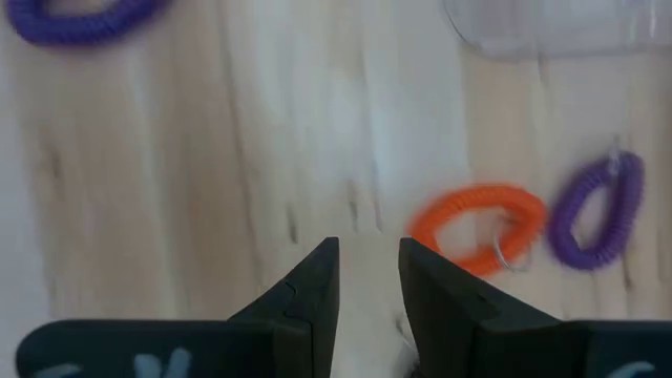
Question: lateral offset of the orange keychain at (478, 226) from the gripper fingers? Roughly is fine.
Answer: 52 mm to the right

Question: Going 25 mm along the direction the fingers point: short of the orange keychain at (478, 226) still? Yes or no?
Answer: Yes

